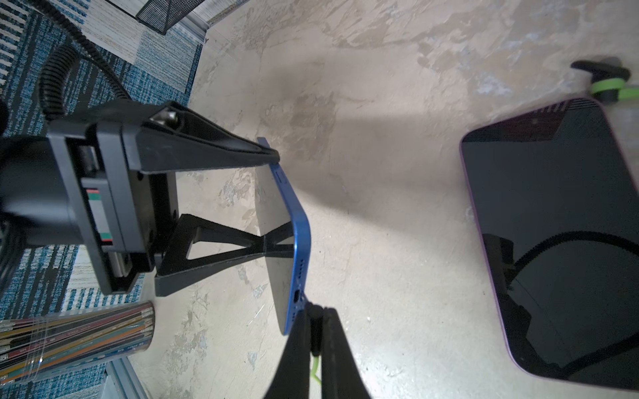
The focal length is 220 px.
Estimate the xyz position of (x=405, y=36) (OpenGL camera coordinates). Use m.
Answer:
(0.090, 0.151, -0.224)

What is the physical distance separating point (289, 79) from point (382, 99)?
15.5 cm

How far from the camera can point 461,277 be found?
0.535 ft

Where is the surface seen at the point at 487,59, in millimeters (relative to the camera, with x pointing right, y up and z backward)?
(137, 103, -178)

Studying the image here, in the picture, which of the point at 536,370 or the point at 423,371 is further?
the point at 423,371

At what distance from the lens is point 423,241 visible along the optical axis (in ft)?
0.595

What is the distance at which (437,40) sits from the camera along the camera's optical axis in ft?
0.670

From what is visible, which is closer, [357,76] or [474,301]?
[474,301]

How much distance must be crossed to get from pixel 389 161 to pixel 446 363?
153mm

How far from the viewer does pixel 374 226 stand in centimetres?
20.8

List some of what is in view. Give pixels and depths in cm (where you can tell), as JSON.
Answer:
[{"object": "purple-edged phone", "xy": [553, 224], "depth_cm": 13.6}, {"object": "small black plug", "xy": [314, 328]}]

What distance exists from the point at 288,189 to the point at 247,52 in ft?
1.249

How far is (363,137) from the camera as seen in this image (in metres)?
0.232

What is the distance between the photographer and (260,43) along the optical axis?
38.7cm

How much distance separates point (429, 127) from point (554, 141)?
0.079 m

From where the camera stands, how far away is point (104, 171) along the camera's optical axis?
11.2 cm

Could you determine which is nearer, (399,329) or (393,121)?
(399,329)

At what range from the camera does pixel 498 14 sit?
17.9 centimetres
